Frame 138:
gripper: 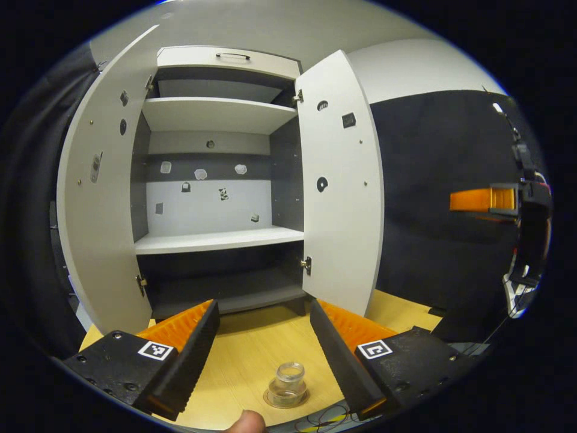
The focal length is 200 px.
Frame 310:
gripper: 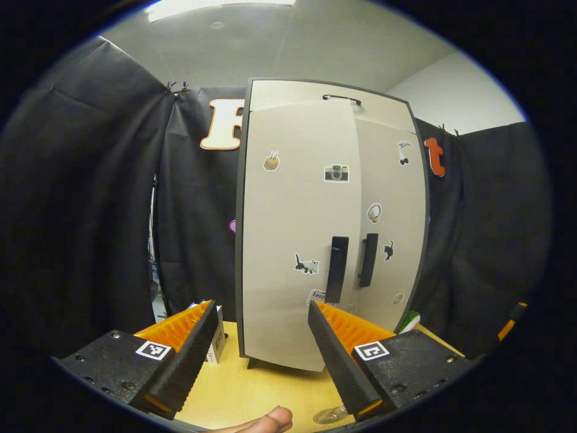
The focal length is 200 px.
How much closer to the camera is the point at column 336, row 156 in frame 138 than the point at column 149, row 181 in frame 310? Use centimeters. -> 20.1 cm.
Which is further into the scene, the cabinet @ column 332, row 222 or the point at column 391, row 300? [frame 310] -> The point at column 391, row 300.
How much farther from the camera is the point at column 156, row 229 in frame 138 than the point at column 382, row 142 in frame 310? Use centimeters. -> 14.4 cm.
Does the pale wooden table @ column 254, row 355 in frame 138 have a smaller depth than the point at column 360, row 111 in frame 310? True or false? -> True.
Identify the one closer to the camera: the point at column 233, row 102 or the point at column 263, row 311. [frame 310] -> The point at column 263, row 311.
